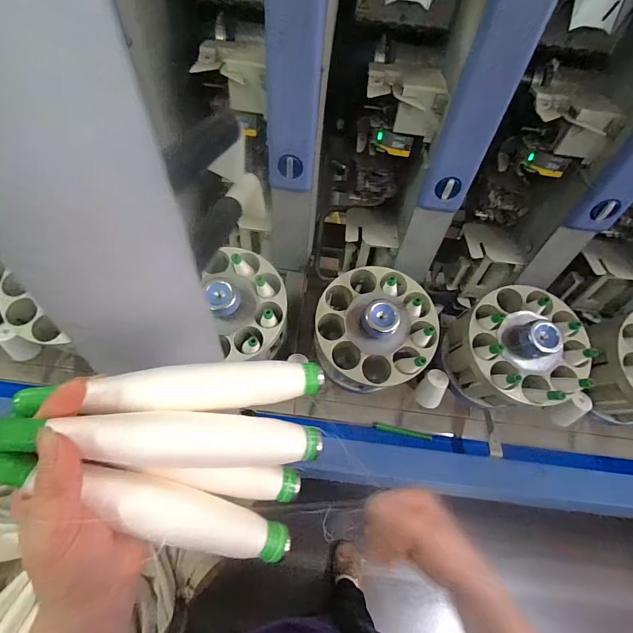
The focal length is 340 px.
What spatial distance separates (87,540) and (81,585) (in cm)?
2.4

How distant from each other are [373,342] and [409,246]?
28.0cm

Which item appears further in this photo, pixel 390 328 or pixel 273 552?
pixel 390 328

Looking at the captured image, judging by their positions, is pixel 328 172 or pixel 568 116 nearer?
pixel 568 116

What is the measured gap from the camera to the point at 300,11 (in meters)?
0.466

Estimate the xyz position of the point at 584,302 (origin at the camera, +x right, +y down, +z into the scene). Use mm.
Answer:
(778, -42, 994)

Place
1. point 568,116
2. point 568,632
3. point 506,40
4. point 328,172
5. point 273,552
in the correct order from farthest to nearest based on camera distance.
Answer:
point 568,632, point 328,172, point 568,116, point 506,40, point 273,552

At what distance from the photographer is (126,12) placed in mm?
525

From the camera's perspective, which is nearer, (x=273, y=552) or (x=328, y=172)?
(x=273, y=552)

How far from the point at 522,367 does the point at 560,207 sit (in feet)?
1.156

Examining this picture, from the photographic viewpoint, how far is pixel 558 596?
1.216 m

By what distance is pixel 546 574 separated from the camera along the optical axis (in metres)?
1.253

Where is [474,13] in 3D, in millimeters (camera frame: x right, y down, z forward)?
(227, -433, 491)

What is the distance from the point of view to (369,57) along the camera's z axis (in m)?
0.664

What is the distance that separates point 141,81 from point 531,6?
603 millimetres

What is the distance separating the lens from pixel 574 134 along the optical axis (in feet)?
2.027

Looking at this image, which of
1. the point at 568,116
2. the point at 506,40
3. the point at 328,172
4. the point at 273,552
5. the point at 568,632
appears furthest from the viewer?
the point at 568,632

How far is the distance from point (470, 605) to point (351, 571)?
91.5 cm

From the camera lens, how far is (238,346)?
693 mm

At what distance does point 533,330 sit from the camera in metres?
0.672

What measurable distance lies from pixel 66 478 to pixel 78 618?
85mm

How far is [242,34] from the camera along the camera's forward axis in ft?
2.120

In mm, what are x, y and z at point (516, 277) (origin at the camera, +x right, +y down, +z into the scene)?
(515, -102, 883)
